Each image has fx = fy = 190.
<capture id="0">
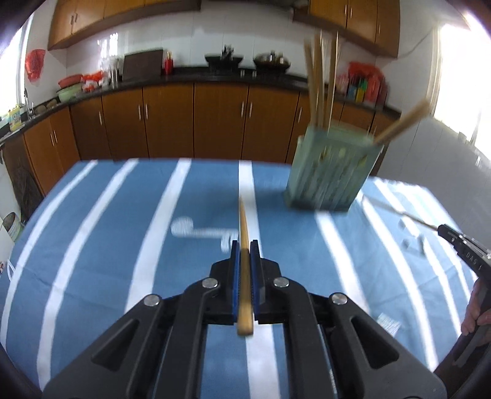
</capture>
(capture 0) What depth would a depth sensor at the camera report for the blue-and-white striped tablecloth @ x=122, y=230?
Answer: 9.1 in.
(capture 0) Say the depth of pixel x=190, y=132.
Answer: 50.6 in.
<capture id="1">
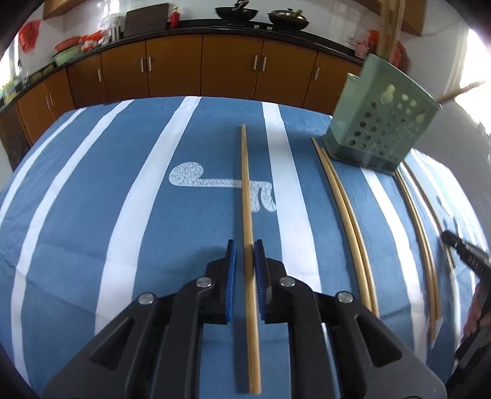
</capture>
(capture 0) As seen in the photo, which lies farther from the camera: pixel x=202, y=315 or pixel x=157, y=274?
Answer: Pixel x=157, y=274.
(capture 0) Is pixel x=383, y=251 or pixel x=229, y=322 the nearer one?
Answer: Pixel x=229, y=322.
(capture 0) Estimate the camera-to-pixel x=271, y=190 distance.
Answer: 13.7 in.
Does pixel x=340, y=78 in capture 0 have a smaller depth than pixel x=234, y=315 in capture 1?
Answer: No.
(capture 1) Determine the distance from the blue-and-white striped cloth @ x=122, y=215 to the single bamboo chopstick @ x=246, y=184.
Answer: 4.3 in.
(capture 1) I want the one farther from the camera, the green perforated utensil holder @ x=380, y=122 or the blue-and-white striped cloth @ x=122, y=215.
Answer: The green perforated utensil holder.
